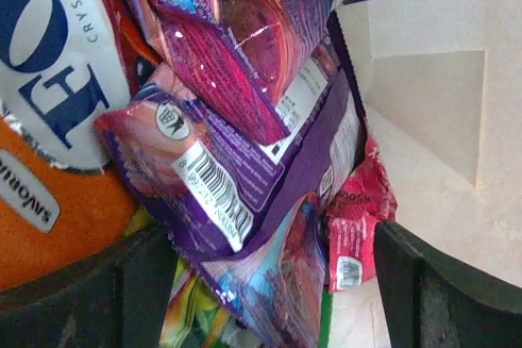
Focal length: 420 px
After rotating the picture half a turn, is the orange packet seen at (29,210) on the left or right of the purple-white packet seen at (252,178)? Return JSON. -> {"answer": "right"}
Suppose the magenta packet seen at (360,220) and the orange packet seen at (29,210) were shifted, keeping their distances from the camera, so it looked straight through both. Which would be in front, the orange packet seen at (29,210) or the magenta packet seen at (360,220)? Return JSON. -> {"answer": "the orange packet"}
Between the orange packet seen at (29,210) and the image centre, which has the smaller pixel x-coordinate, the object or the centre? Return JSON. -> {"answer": "the object"}
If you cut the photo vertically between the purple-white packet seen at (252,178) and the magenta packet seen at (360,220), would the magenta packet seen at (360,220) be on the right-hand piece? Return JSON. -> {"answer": "yes"}
